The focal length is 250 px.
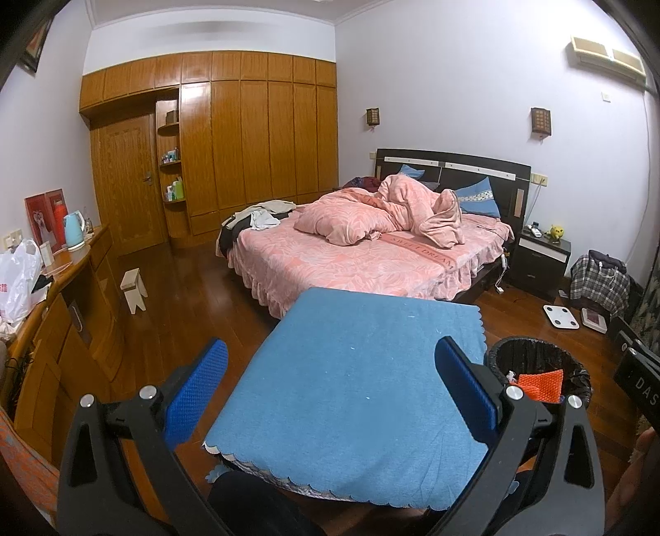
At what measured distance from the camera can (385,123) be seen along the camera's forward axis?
283.1 cm

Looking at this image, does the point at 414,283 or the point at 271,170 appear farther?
the point at 271,170

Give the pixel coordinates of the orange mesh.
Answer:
(542, 385)

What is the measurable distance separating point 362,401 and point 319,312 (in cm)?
34.1

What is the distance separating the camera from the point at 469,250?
138.6cm

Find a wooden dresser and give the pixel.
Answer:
(62, 313)

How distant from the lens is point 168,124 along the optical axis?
2.174m

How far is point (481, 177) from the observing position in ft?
6.689

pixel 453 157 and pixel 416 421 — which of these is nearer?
pixel 416 421

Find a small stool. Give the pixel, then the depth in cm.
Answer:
[134, 288], 151.2 cm

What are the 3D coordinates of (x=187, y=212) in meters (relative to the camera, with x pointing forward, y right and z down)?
(2.700, -1.779, -0.717)

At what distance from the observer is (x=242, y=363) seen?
48.30 inches

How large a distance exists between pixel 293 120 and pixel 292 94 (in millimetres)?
409

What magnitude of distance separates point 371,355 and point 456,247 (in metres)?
1.093

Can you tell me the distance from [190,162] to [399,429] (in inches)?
125.09

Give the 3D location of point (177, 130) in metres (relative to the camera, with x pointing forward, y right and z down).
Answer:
(2.386, -1.934, -1.760)

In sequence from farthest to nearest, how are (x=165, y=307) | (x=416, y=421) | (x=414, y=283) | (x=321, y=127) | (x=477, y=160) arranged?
1. (x=321, y=127)
2. (x=477, y=160)
3. (x=165, y=307)
4. (x=414, y=283)
5. (x=416, y=421)

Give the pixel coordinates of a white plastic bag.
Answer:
(18, 276)

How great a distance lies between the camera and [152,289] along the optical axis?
1.927m

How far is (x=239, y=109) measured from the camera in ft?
8.406

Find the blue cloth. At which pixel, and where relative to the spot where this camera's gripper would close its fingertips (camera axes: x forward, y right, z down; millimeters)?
(354, 383), offset (385, 50, 213)

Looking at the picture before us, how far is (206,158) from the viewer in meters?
2.590
